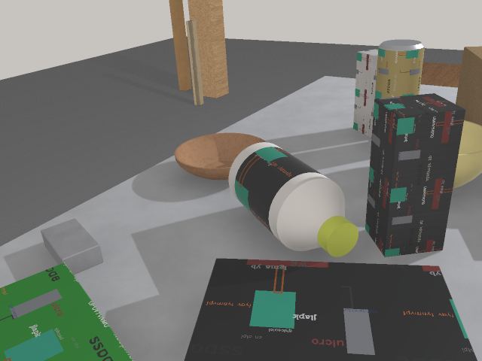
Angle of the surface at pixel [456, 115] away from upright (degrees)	0°
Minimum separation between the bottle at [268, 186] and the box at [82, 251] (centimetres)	14 centimeters
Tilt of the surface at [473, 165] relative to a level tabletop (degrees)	82°
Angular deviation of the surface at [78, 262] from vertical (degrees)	0°
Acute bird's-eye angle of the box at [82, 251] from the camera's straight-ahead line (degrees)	36°
